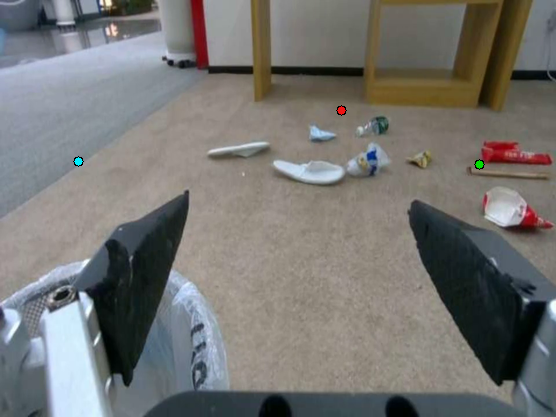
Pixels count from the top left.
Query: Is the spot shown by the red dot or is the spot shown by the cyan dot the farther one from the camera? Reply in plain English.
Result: the spot shown by the red dot
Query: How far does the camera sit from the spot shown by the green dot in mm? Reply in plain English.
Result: 1061 millimetres or so.
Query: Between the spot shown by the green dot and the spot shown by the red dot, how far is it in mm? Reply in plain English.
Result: About 714 millimetres apart.
